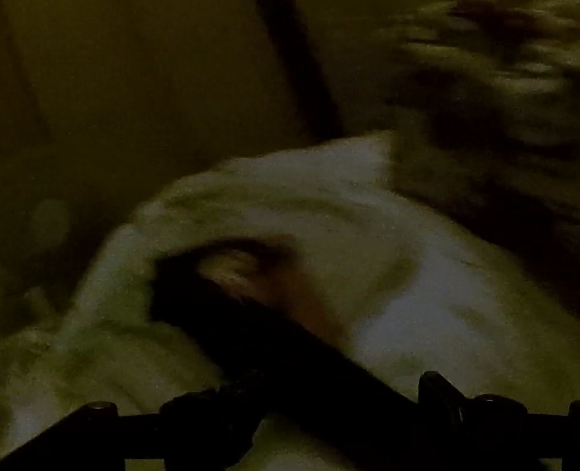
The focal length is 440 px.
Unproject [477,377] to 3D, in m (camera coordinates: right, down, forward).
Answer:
(0.113, 0.086, 0.240)

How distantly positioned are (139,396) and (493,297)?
24.7 cm

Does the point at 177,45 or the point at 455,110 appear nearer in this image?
the point at 455,110

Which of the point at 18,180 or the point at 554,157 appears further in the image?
the point at 18,180

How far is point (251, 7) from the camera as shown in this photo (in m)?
1.173

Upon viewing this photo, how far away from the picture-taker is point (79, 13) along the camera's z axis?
1.039 metres

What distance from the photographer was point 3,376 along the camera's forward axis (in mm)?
436

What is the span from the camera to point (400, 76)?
328 mm

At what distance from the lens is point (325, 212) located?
30.7 centimetres

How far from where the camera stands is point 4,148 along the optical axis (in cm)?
107.6

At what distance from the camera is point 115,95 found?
114.4 centimetres

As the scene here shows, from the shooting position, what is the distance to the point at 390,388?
8.20 inches

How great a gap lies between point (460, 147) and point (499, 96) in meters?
0.058

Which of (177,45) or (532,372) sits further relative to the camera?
(177,45)

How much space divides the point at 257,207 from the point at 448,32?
0.208 m

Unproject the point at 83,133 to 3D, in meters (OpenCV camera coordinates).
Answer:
(-0.601, -0.301, 1.148)

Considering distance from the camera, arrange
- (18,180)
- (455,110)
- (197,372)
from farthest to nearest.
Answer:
(18,180), (455,110), (197,372)

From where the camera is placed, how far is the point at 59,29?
3.396 feet

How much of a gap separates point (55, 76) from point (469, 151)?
1.179 metres

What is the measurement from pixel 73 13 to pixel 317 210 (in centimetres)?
116.0

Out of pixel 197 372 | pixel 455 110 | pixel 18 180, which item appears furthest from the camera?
pixel 18 180

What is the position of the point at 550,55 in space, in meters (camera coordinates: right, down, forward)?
(0.179, -0.133, 0.254)

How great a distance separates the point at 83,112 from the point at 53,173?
7.74 inches
